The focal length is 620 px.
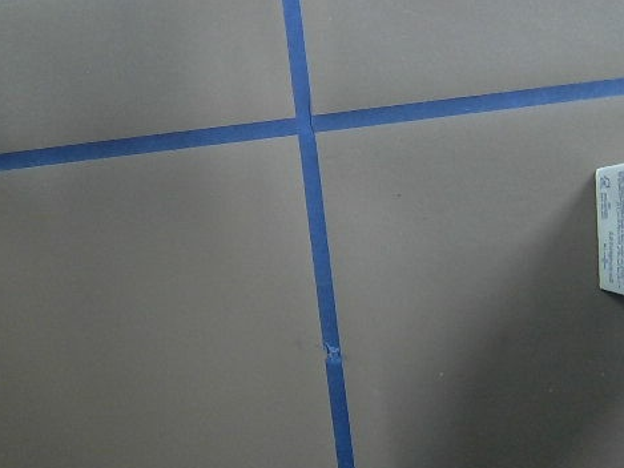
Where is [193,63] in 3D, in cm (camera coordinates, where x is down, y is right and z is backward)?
(-9.7, -6.7, -35.3)

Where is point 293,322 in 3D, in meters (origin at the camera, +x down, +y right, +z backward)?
(0.052, -0.011, -0.361)

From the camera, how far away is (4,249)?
1.175ft

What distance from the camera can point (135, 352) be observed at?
14.24 inches

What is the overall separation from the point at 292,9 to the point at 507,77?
0.128 meters

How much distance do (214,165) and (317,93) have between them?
72 millimetres

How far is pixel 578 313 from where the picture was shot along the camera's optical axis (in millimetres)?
362

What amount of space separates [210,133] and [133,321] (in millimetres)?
118

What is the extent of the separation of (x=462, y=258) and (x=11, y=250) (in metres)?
0.262

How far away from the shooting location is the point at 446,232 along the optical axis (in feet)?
1.177

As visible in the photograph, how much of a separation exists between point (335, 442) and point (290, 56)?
22.6cm

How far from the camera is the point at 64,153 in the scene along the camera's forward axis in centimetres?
35.5

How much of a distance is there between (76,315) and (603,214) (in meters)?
0.308

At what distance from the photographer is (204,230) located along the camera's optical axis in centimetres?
35.8

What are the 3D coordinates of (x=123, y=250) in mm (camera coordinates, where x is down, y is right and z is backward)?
(10, -110, -358)

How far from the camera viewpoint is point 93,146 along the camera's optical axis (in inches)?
13.98

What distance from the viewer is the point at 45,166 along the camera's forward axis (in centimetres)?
35.6

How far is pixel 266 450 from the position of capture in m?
0.365
